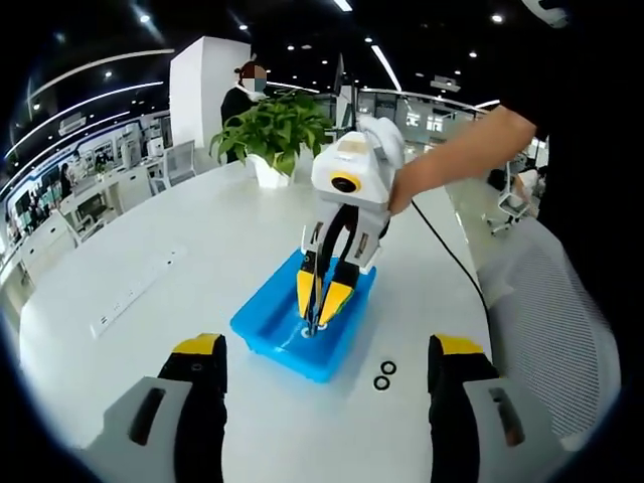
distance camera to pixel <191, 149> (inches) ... 78.2
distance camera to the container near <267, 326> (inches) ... 10.0
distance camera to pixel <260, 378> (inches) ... 7.7
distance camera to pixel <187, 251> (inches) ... 15.5
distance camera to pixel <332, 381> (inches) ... 7.8
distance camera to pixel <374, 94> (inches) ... 191.2
